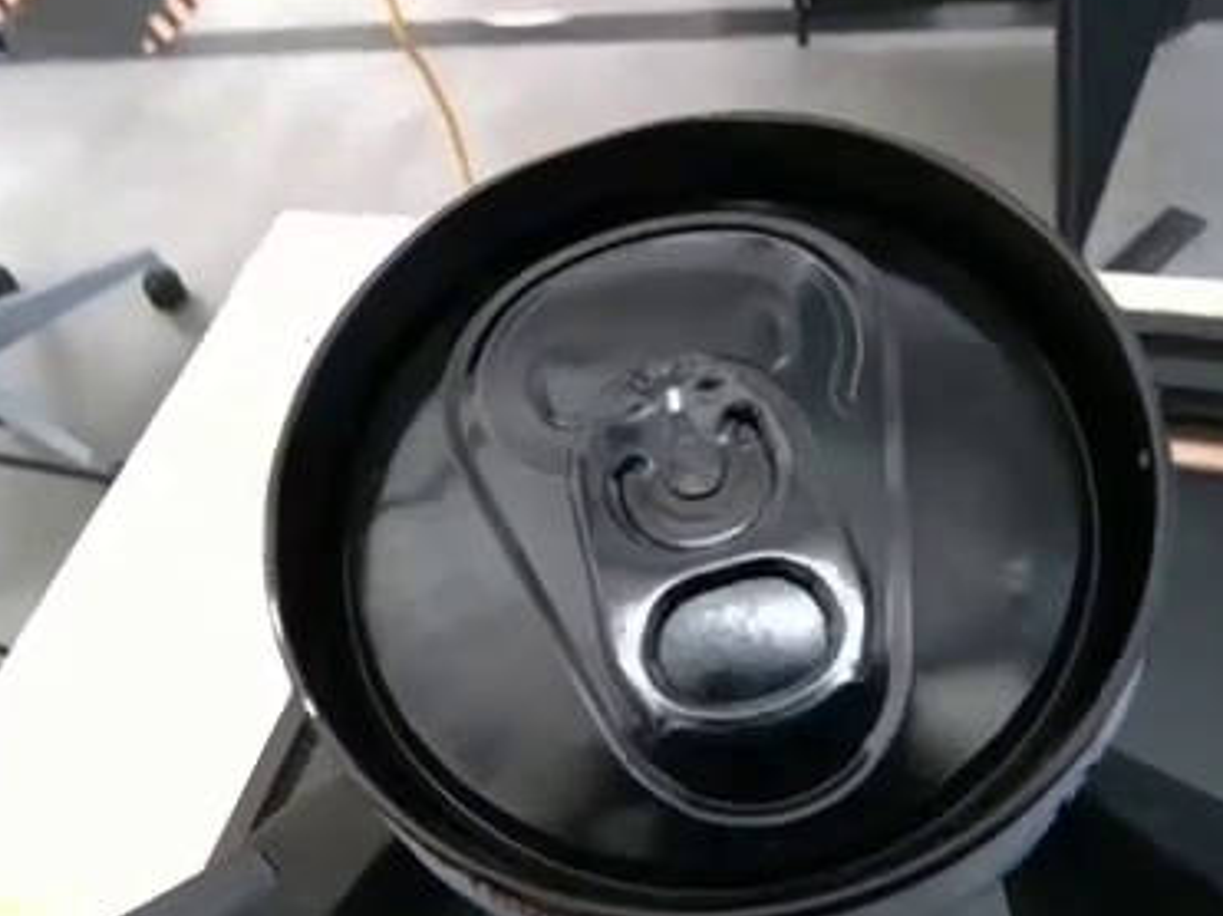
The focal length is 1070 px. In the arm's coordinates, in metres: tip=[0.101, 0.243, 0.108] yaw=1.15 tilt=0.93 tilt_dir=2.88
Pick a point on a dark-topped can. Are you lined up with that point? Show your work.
Dark-topped can: at (710, 518)
Going straight down, the gripper lands at: (736, 764)
Offset right in the picture ≈ 0.005 m (measured parallel to the ground, though from here the point appears left of the landing spot)
Offset up in the picture ≈ -0.004 m
Picture right, in the arm's axes = (cos(yaw), sin(yaw)) = (cos(1.15), sin(1.15)) = (0.408, 0.913)
Picture up, in the arm's axes = (-sin(yaw), cos(yaw)) = (-0.913, 0.408)
Move = offset right * picture right + offset up * picture up = 0.005 * (0.408, 0.913) + (-0.004) * (-0.913, 0.408) = (0.006, 0.003) m
Target = tip + move = (0.101, 0.243) + (0.006, 0.003) = (0.107, 0.246) m
Length of the move = sqrt(0.006^2 + 0.003^2) = 0.007 m
Lined up (within 0.02 m)? 0.007 < 0.02, so yes
